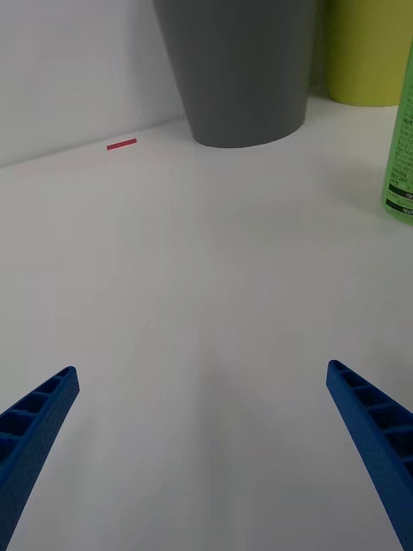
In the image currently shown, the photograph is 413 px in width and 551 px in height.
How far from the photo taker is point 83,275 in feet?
0.931

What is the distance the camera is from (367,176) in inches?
12.48

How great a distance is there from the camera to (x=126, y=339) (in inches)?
8.79

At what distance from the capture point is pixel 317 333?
20.0cm

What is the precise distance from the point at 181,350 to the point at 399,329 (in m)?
0.128

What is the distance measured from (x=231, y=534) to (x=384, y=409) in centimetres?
8.3

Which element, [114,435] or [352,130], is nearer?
[114,435]

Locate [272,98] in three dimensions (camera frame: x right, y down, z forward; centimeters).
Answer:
(7.6, -20.3, 38.1)

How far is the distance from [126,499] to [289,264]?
17.5cm

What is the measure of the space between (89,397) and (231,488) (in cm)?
9.6

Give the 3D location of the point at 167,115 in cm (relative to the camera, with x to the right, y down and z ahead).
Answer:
(-6.1, -25.8, 53.7)

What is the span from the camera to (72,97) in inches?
19.33

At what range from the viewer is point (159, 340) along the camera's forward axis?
8.56 inches

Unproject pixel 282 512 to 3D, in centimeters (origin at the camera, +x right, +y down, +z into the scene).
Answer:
(3.2, 9.7, 13.9)

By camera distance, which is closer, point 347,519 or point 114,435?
point 347,519

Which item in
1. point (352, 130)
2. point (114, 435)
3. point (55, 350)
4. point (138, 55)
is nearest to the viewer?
point (114, 435)

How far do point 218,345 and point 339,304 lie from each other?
81 millimetres

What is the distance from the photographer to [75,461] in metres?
0.170

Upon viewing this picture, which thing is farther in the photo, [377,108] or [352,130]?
[377,108]

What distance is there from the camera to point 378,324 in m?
0.197

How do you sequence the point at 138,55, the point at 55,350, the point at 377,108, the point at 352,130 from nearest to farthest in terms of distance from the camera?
the point at 55,350 < the point at 352,130 < the point at 377,108 < the point at 138,55

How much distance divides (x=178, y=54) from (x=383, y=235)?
29.8 centimetres

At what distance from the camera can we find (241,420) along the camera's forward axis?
0.558ft
